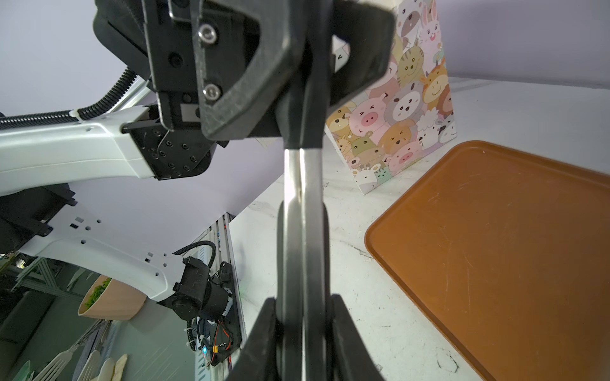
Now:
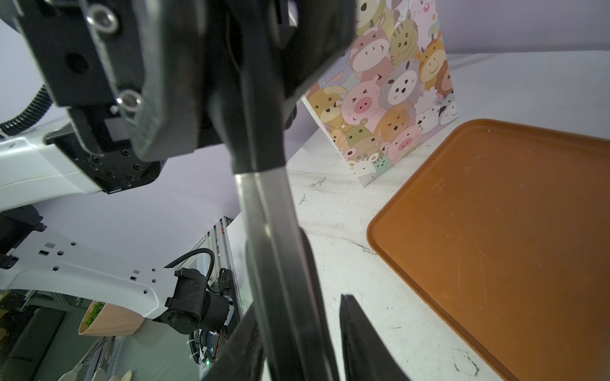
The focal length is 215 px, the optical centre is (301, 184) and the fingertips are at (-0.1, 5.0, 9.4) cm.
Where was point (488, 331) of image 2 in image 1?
[469, 333]
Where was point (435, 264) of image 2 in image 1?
[426, 270]
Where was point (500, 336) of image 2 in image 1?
[479, 337]
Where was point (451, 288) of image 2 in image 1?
[439, 293]
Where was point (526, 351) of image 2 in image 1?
[501, 352]
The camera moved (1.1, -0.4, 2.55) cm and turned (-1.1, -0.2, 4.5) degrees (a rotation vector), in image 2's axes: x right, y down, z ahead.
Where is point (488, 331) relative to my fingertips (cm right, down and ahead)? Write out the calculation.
Match in image 1: (469, 333)
Lens distortion: small, but non-square pixels can throw off triangulation
Depth by eye ≈ 22.7 cm
Right of the camera ≈ 19.9 cm
Down from the camera ≈ 14.6 cm
Offset = (right, down, depth) − fingertips = (19.9, 14.6, 22.7) − (-0.1, 5.0, 9.4) = (20.0, 9.6, 13.3) cm
Between the fingers? no
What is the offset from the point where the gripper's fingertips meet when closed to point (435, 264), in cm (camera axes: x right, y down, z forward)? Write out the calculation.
Match in image 1: (426, 270)
Lens distortion: small
Without the rotation = (426, 270) rotated by (1.1, 0.2, -4.5) degrees = (432, 255)
Parallax in y = 255 − 264 = -9 px, too small to triangulate
Depth by eye ≈ 28.7 cm
Right of the camera ≈ 18.0 cm
Down from the camera ≈ 10.1 cm
Offset = (right, down, depth) − fingertips = (18.0, 10.1, 28.7) − (-0.1, 5.0, 9.4) = (18.1, 5.1, 19.3) cm
Between the fingers? no
